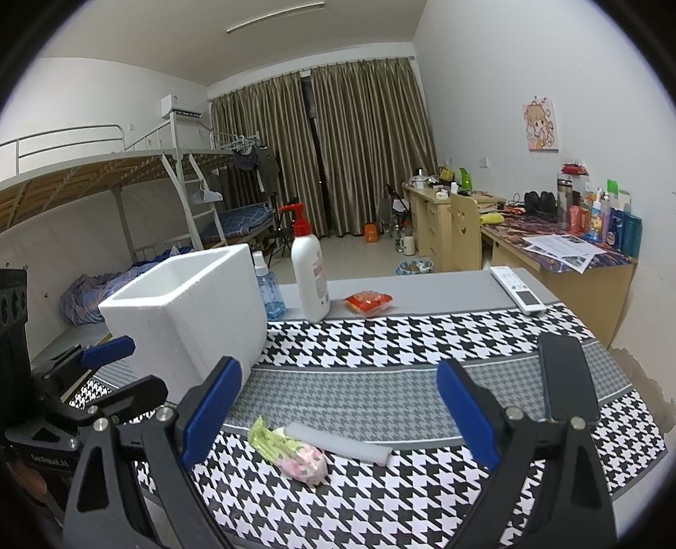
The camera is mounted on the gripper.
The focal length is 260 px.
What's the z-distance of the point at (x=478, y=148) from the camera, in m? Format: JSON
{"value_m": 1.77}
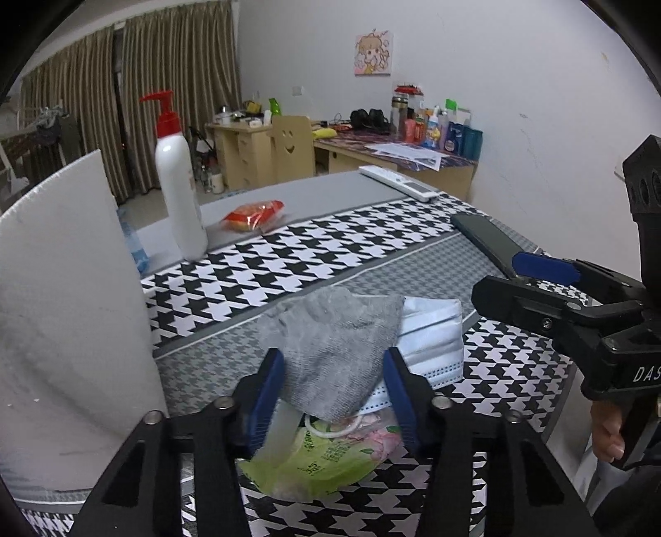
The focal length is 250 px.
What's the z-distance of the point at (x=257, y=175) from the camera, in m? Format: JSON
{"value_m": 1.59}
